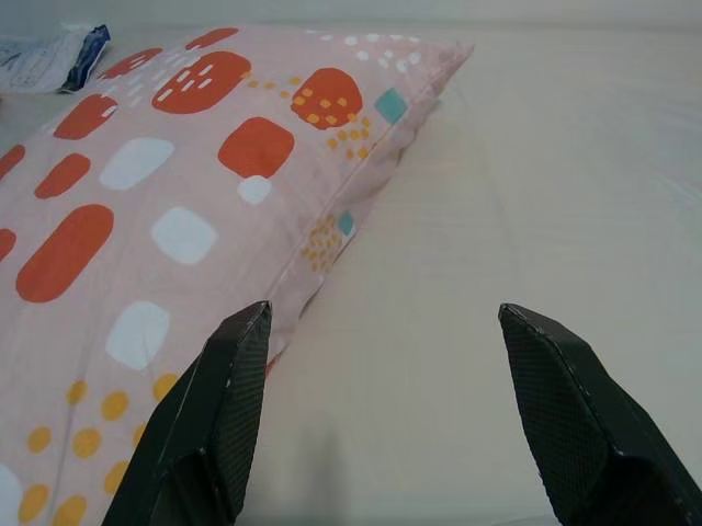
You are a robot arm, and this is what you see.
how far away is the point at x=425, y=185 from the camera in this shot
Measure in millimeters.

499mm.

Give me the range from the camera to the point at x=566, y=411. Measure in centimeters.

7.8cm.

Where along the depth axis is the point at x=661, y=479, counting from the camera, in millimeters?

62mm.

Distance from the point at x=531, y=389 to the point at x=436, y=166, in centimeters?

45.2cm.

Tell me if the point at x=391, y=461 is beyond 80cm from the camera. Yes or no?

No.

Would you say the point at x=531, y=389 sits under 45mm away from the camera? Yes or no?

No.

